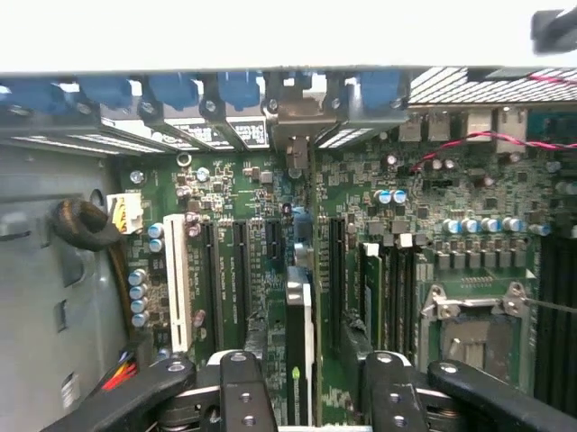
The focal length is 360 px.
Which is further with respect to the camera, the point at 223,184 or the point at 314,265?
the point at 223,184

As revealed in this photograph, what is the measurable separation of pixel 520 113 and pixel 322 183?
11.9 centimetres

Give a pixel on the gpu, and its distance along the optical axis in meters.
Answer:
(299, 315), 0.163 meters

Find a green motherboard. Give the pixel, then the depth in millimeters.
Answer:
(451, 194), 232 millimeters

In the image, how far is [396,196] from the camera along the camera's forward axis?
0.22 meters

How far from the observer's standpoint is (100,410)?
0.08 m

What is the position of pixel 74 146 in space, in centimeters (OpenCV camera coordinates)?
(-10.0, -3.5, 16.5)

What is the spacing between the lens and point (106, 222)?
19.1cm

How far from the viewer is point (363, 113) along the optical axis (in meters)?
0.12

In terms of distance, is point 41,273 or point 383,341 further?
point 383,341

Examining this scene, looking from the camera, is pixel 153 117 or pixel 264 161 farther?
pixel 264 161

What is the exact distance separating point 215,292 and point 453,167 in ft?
0.57

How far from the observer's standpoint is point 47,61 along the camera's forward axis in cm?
7.5

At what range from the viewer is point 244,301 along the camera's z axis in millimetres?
234

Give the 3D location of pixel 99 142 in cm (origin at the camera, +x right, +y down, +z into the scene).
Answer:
(-8.3, -3.4, 15.6)

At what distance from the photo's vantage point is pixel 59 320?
0.17 metres

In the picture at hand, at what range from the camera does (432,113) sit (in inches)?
8.24

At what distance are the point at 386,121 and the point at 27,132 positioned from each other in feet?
0.40

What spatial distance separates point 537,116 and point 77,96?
0.25m
